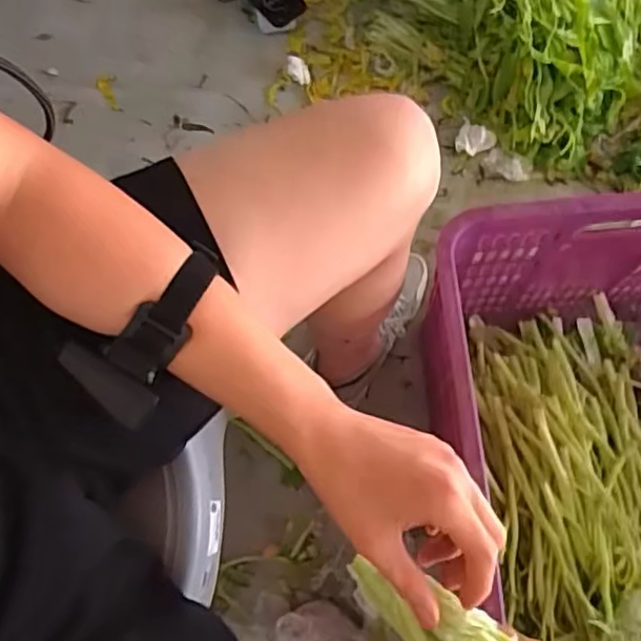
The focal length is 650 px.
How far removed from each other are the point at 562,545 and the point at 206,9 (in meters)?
1.068

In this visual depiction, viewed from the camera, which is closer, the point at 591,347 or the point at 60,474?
the point at 60,474

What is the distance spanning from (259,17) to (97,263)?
3.085 ft

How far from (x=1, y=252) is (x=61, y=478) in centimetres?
16.2

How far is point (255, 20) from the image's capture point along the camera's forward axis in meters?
1.164

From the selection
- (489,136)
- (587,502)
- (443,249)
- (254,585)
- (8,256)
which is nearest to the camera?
(8,256)

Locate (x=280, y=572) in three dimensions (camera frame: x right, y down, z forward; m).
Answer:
(-0.056, 0.345, 0.935)

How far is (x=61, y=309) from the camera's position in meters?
0.412

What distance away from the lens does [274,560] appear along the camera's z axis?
3.083 feet

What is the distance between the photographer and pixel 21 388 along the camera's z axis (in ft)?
1.477

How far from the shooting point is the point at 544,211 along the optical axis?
0.645 m

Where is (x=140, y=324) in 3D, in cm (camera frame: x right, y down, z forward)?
(-11.0, 0.1, 39.8)

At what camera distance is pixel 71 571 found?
446 millimetres

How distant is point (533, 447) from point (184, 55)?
92.5 cm

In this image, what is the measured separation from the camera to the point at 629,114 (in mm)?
1069

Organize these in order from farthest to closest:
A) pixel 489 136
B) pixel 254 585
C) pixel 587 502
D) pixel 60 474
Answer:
1. pixel 489 136
2. pixel 254 585
3. pixel 587 502
4. pixel 60 474

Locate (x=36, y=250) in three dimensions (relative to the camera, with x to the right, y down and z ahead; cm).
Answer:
(-16.9, -4.2, 38.1)

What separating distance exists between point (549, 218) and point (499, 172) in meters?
0.438

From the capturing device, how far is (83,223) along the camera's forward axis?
1.281 ft

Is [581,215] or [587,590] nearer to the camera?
[581,215]

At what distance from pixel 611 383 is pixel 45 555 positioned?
2.507ft

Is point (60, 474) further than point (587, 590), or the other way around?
point (587, 590)

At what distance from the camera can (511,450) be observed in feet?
2.595
